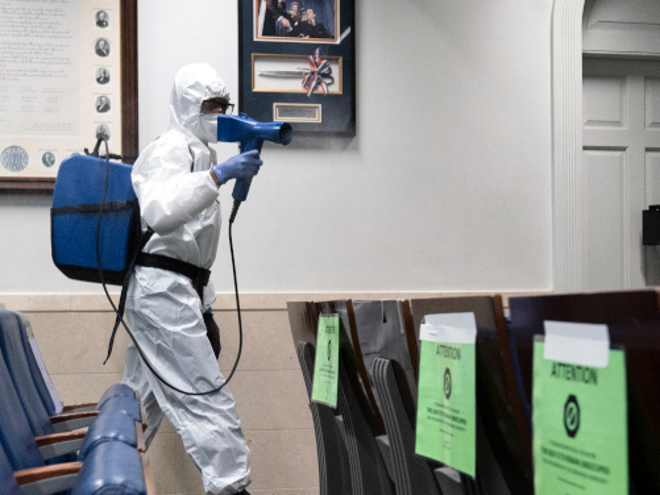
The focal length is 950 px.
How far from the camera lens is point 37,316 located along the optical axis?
3624 mm

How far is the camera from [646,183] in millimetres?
4371

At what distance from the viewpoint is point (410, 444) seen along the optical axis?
1.45 meters

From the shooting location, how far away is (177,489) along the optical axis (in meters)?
3.65

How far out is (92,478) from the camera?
124 cm

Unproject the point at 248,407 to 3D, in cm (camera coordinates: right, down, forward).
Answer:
(-32, 64, 374)

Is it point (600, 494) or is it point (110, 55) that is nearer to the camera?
point (600, 494)

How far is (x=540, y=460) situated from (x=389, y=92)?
323 cm

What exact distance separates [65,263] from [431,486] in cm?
191

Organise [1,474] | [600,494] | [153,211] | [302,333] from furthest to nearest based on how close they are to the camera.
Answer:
[153,211]
[302,333]
[1,474]
[600,494]

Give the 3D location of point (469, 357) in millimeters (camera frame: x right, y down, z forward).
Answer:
(158, 124, 1057)

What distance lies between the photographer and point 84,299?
11.9 ft

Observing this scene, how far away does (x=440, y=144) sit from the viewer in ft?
13.1

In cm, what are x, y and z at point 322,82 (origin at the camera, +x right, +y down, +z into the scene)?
(-3, -67, 391)

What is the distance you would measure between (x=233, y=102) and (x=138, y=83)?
0.37 meters

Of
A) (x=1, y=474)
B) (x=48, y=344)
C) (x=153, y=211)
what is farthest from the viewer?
(x=48, y=344)

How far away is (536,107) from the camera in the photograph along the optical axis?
161 inches

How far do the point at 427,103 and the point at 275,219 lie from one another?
2.66 feet

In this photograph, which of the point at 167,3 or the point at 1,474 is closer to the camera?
the point at 1,474

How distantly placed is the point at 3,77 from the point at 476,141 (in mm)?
1909

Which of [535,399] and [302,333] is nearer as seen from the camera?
[535,399]

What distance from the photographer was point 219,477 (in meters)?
2.95

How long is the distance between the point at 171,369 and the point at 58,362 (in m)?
0.77
